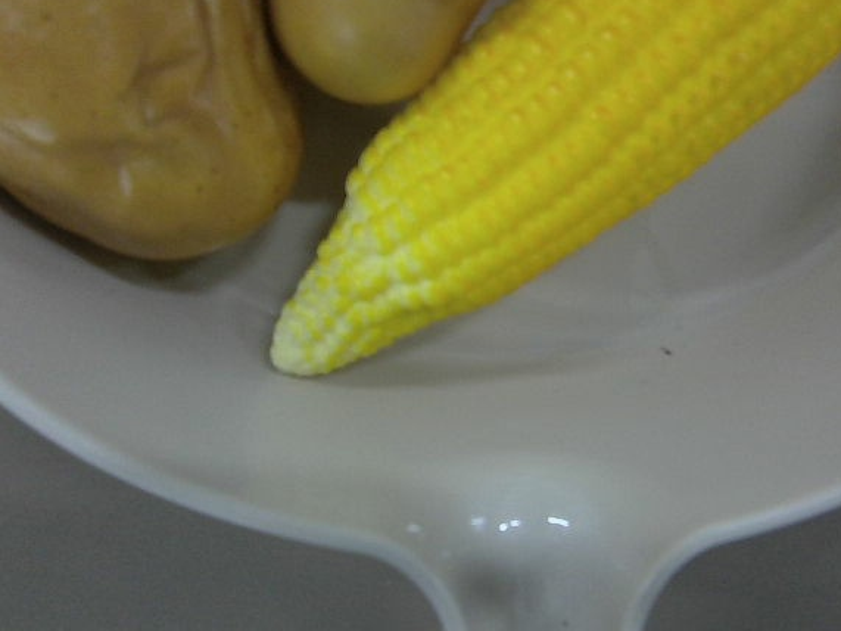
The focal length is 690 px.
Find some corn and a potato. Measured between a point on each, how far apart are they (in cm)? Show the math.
Corn: pixel (597, 92), depth: about 12.5 cm
Potato: pixel (152, 129), depth: about 11.9 cm
Gap across the image: about 7.9 cm
Depth gap = 12.5 - 11.9 = 0.6 cm
Straight-line distance = sqrt(gap across the image^2 + depth gap^2) = sqrt(7.9^2 + 0.6^2) = 7.9 cm
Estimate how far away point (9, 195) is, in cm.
13.1
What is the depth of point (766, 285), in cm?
17.5
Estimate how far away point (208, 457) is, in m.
0.12
